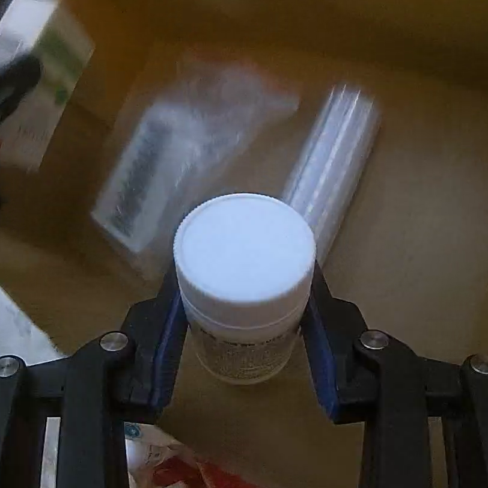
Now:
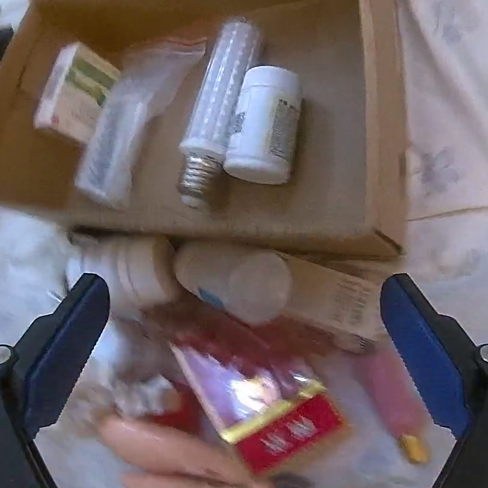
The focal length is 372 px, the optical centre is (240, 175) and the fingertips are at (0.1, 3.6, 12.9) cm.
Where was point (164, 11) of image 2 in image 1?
[256, 27]
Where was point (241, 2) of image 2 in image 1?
[356, 51]
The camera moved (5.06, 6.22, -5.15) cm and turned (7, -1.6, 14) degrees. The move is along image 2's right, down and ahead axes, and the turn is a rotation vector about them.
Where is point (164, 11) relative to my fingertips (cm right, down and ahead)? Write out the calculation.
Same point in image 1: (256, 27)
Lens distortion: too large to triangulate
Estimated depth ≈ 23.9 cm
Right of the camera ≈ -5.3 cm
Down from the camera ≈ -11.5 cm
Offset = (right, down, depth) - fingertips = (-5.3, -11.5, 23.9) - (0.1, 3.6, 12.9) = (-5.4, -15.1, 11.0) cm
Between the fingers? no
